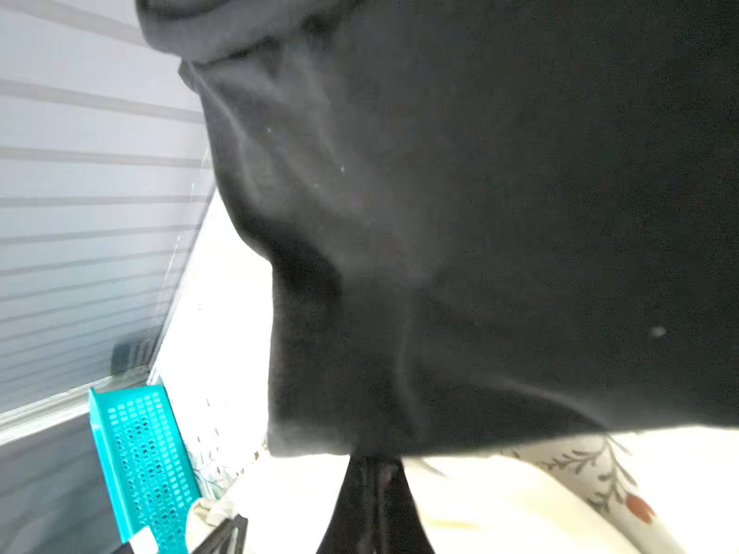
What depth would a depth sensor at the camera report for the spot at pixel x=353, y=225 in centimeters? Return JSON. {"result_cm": 8.7}
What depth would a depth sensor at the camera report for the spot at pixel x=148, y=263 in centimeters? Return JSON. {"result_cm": 44.2}
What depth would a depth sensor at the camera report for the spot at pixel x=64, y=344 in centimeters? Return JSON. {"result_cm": 51.9}
